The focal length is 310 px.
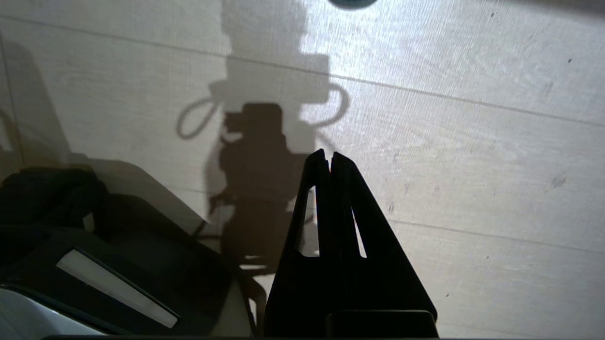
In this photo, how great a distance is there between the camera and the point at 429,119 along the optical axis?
1.359ft

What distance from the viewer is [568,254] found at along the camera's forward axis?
1.610 ft

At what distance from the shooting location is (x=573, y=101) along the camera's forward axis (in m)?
0.401

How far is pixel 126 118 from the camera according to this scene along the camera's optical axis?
422 millimetres

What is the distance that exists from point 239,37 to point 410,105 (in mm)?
232

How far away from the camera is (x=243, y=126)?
42.3 centimetres

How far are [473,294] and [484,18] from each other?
0.431 meters

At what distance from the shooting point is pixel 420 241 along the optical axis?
0.487 metres

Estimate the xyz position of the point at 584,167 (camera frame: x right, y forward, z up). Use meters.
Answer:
(0.403, 0.436, 0.003)

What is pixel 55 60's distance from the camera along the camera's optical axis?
394 mm

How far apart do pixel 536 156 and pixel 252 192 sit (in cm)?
40.7

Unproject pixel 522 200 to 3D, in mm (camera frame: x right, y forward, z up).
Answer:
(327, 457, -45)

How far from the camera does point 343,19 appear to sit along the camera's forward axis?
0.371 m

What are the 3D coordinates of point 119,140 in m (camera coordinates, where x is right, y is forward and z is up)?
(-0.255, 0.434, 0.041)

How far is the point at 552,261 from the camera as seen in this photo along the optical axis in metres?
0.495

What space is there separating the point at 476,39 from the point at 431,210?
23.8 centimetres

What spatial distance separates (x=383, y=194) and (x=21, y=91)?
51.1 centimetres

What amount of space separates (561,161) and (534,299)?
0.255 m
